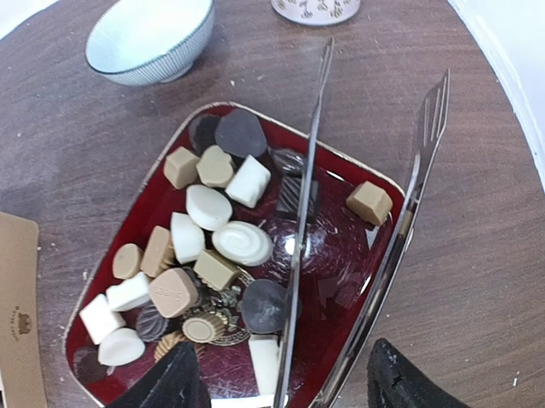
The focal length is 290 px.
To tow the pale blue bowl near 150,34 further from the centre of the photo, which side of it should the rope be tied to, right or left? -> left
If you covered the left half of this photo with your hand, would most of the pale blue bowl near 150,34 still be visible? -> no
